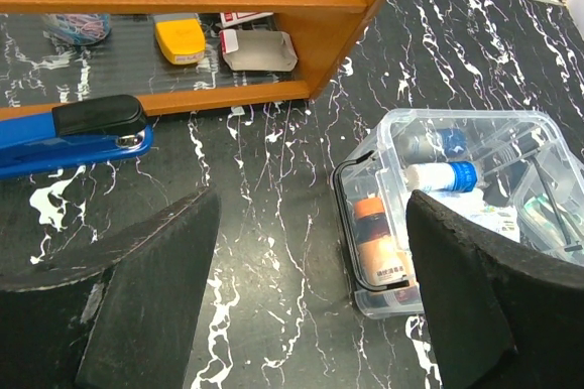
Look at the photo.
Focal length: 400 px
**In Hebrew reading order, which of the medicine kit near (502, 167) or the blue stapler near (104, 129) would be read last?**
the blue stapler

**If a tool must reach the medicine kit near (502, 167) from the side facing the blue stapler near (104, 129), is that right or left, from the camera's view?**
left

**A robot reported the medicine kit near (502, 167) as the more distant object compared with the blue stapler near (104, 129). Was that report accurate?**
yes

